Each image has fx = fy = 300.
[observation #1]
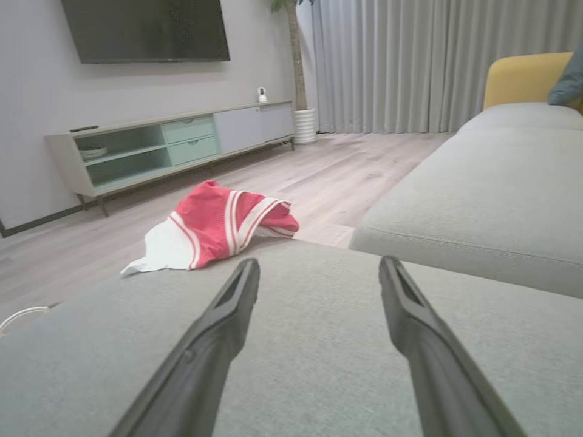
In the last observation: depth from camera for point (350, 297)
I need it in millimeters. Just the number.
311
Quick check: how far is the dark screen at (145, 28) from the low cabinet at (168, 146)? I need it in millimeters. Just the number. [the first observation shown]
873
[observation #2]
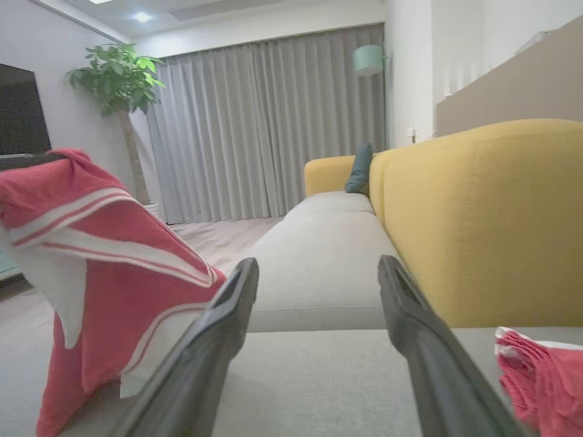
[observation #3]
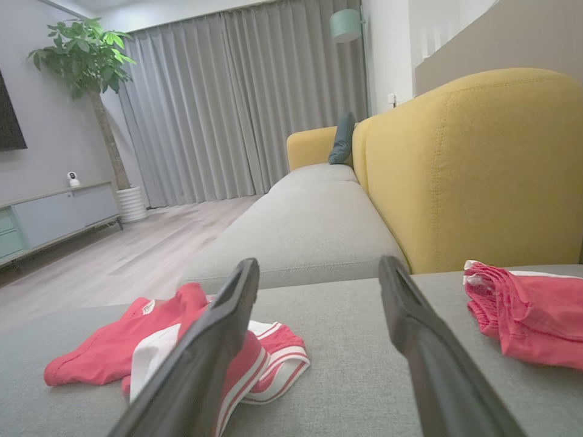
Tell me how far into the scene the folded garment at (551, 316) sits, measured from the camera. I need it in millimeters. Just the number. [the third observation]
225
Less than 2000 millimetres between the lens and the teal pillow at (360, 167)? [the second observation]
No
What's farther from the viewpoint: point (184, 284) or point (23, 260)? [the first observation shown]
point (23, 260)
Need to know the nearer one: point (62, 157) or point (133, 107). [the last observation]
point (62, 157)
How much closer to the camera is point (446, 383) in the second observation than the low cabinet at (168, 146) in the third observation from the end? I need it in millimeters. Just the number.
2182
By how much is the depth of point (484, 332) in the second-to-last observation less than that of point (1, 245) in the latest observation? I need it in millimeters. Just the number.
1630
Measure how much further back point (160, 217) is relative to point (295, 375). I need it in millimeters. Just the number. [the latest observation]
3335
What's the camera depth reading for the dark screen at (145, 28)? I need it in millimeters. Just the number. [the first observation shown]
2293
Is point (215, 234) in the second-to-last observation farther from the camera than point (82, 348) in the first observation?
Yes
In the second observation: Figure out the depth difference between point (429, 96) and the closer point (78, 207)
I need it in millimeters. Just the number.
1484
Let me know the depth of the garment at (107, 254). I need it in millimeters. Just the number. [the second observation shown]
269
